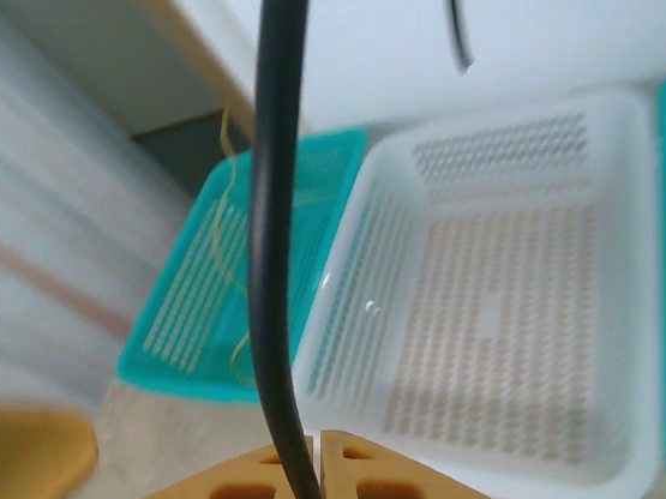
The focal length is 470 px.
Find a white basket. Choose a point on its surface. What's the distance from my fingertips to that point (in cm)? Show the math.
Where the fingertips would meet: at (318, 455), depth ≈ 9.4 cm
White basket: at (481, 338), depth ≈ 45.1 cm
Forward = object depth - fingertip depth = 45.1 - 9.4 = 35.7 cm
Right of the fingertips ≈ 15.9 cm
Down from the fingertips ≈ 1.8 cm
Total distance = √(forward² + right² + down²) = √(35.7² + 15.9² + 1.8²) = 39.1 cm
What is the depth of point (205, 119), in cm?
316.5
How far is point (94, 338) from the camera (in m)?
0.78
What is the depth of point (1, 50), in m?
0.65
